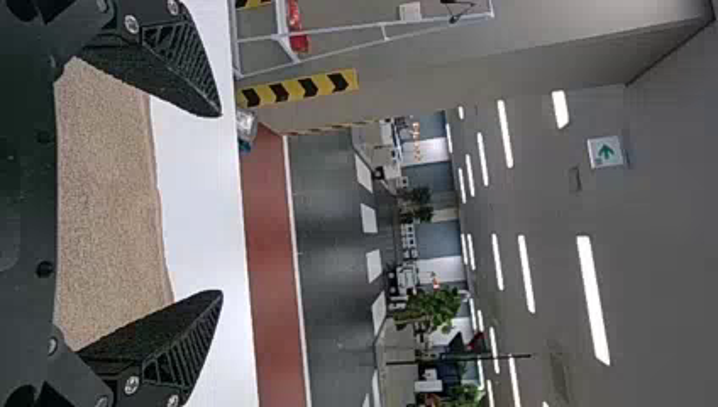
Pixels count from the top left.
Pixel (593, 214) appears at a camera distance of 3.50 m.
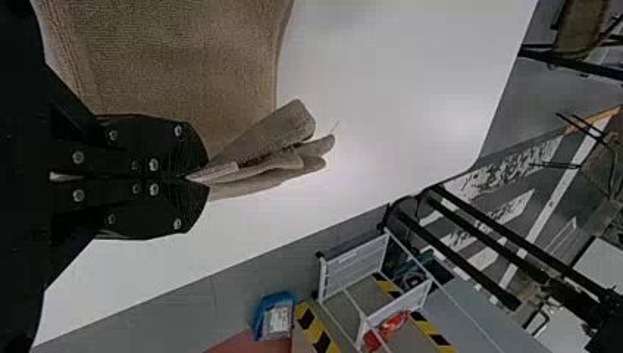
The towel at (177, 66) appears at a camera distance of 0.27 m.
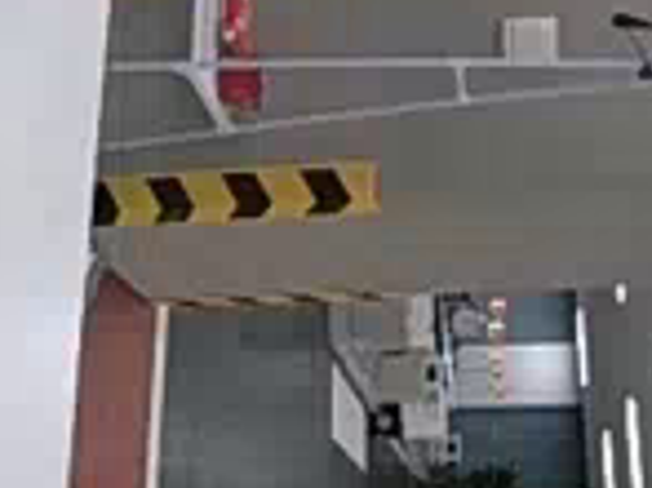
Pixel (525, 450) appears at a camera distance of 15.08 m.
